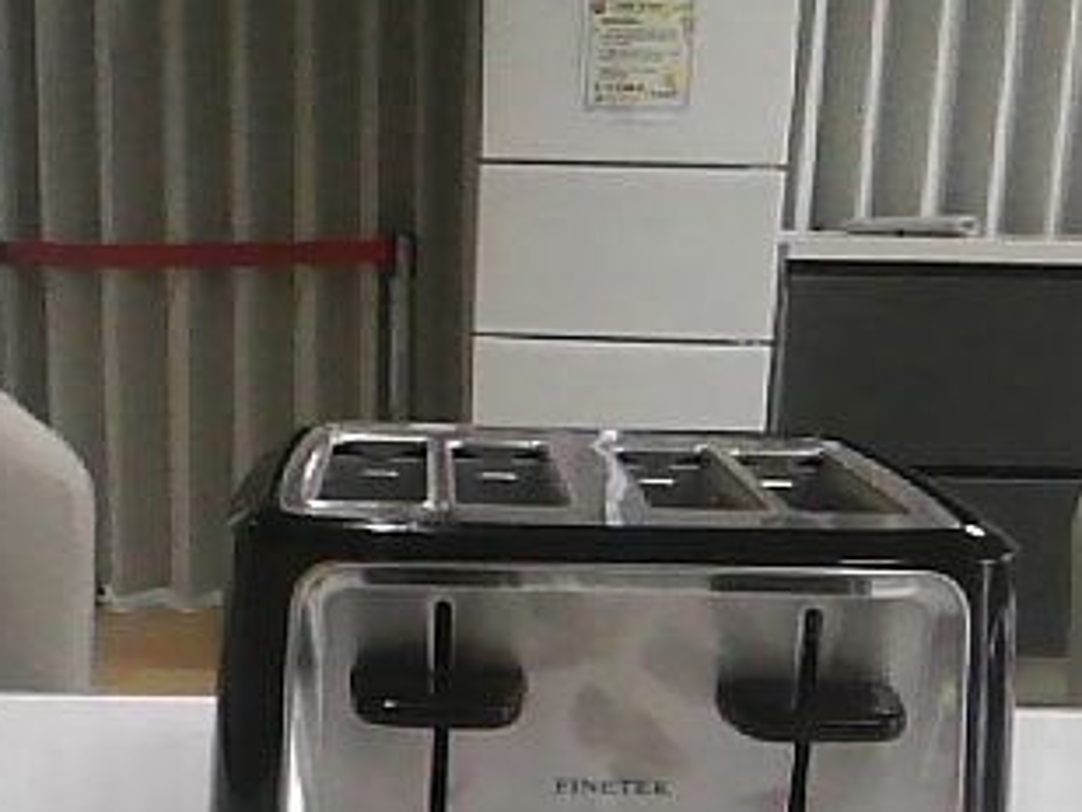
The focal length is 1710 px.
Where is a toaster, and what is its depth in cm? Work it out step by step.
Position in the image: (681, 684)
Opposite edges: (218, 702), (1008, 748)
Size in the image = sqrt((1008 - 218)**2 + (748 - 702)**2) = 791 px
Real size ~ 25.2 cm
Distance = focal length * real size / size in the image = 1710 * 25.2 / 791 = 54.5 cm
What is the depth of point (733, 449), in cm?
71.5
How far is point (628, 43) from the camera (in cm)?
333.1
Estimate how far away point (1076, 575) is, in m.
1.725
